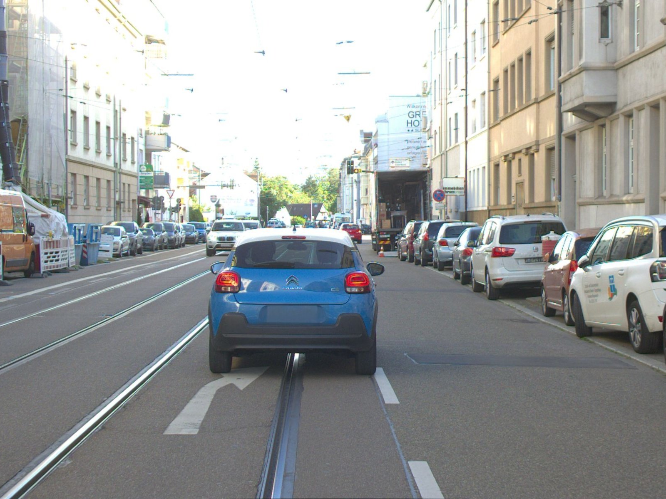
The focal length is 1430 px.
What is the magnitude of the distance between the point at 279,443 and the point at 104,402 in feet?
8.53

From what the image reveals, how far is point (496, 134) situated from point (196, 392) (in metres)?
51.7

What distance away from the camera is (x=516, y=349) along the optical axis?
18274mm

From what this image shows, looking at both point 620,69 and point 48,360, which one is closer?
point 48,360

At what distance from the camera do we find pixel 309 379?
14.2 m

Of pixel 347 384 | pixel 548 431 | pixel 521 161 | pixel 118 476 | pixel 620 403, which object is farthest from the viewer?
pixel 521 161

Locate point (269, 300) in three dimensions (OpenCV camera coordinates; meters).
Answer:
(-0.61, 0.48, 13.52)

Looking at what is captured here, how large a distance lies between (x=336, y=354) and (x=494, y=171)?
169 feet

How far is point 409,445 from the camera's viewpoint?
10.1 m

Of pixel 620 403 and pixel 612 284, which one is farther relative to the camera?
pixel 612 284

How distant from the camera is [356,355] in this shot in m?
13.7

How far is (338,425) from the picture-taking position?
35.9ft

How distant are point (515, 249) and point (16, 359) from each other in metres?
14.9

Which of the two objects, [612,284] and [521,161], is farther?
[521,161]

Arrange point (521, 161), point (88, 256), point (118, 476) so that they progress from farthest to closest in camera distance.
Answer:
1. point (521, 161)
2. point (88, 256)
3. point (118, 476)

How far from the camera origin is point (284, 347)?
13521 mm

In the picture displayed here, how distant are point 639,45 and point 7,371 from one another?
22.7m

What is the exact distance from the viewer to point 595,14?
117 ft

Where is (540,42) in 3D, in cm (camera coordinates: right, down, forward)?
(722, -715, 4949)

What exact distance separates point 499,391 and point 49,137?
4304cm

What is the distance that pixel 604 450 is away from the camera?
1004 cm

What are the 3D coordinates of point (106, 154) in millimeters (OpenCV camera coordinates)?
(-12645, -5290, 79510)

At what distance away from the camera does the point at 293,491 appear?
8239 mm
